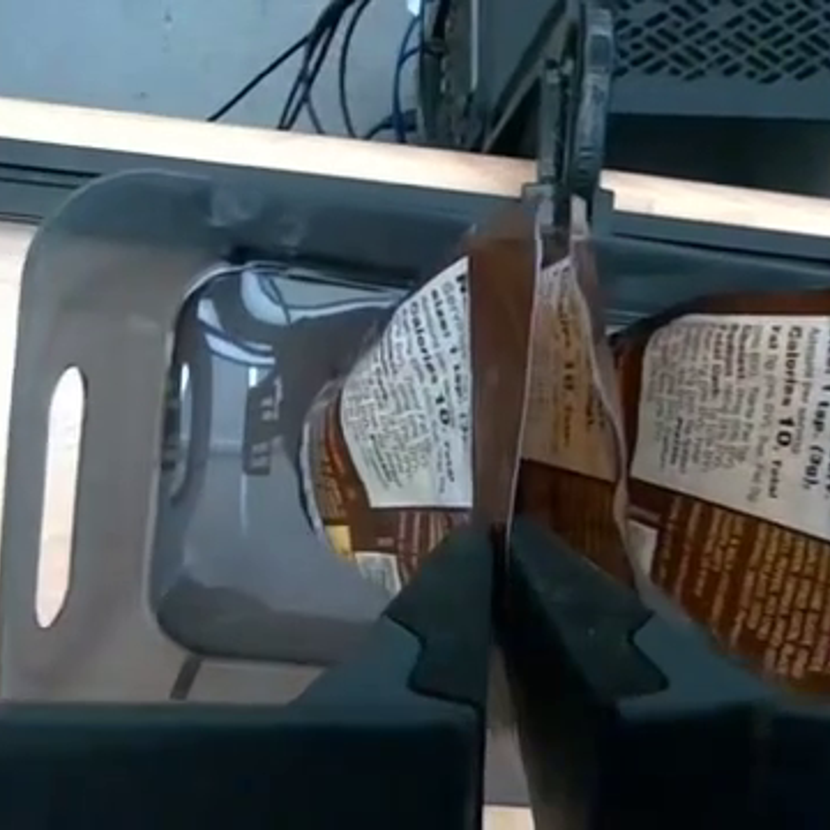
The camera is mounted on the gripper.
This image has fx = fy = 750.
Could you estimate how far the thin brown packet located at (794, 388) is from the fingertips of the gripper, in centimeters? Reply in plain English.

7.4 cm, roughly.

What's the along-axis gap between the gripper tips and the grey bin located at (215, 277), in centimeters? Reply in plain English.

Close to 12.2 cm.

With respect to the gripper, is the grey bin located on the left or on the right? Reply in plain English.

The grey bin? left.

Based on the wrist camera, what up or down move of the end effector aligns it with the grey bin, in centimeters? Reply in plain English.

Go 1.8 cm up.

